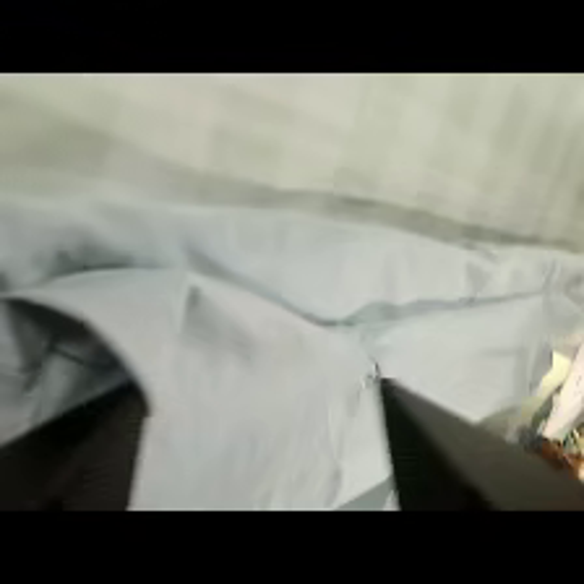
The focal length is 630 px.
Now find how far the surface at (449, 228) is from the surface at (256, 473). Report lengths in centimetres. 19.7 cm.
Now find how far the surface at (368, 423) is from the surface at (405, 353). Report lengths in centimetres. 5.2 cm.
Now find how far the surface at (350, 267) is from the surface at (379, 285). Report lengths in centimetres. 3.7 cm.
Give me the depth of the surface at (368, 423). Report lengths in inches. 15.9 in.
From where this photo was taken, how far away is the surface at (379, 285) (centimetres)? 34.9 cm.
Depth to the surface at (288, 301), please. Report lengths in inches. 11.4 in.
